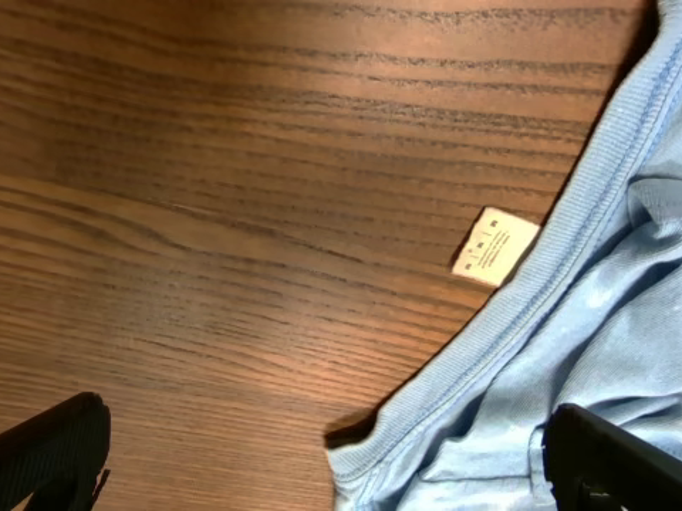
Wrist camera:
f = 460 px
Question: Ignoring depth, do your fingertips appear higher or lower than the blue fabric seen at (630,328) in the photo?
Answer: lower

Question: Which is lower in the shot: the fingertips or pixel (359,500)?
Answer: pixel (359,500)

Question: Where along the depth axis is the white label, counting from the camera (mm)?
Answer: 161 millimeters

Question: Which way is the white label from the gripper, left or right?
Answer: right

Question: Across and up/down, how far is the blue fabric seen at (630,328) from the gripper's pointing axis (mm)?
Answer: right 112 millimeters and down 26 millimeters

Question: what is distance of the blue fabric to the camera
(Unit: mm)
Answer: 169 millimeters

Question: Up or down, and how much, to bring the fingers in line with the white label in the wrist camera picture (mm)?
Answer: up 9 millimeters

